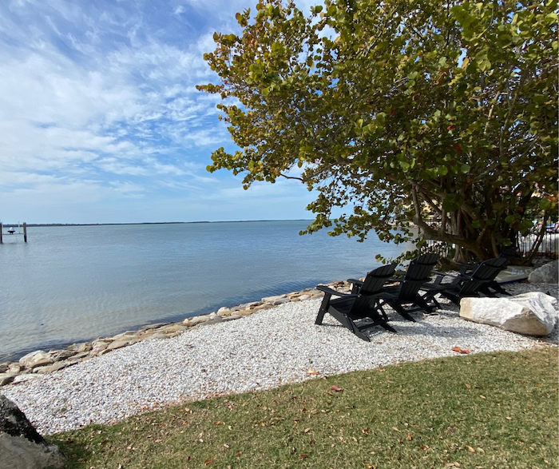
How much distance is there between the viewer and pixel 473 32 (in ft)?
16.5

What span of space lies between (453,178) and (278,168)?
470 centimetres

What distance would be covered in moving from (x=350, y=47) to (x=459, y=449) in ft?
20.5

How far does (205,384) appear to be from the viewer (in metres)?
4.15

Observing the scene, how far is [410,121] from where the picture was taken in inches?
261

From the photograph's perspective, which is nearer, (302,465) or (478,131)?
(302,465)

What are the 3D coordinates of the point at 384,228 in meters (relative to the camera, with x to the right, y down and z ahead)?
(2.89, -0.18, 9.98)

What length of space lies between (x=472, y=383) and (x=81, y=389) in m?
4.35

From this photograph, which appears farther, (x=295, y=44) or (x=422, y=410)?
(x=295, y=44)

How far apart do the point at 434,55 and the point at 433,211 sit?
21.2 ft

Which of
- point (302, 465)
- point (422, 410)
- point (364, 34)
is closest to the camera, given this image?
point (302, 465)

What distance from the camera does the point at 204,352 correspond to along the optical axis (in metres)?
5.18

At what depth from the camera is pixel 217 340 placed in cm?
572

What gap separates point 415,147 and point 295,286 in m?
10.3

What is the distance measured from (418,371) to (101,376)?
385 centimetres

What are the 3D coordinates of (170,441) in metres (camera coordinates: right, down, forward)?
(-0.92, 1.74, 3.05)

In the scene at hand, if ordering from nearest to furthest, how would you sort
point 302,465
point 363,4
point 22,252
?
1. point 302,465
2. point 363,4
3. point 22,252

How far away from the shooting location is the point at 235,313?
30.8 ft

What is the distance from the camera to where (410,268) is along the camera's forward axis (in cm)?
630

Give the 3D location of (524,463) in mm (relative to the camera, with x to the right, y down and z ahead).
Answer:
(1724, 1614, 2557)

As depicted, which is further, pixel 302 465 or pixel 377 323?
pixel 377 323

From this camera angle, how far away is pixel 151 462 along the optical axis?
2.79 m

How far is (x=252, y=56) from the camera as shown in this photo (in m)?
6.48
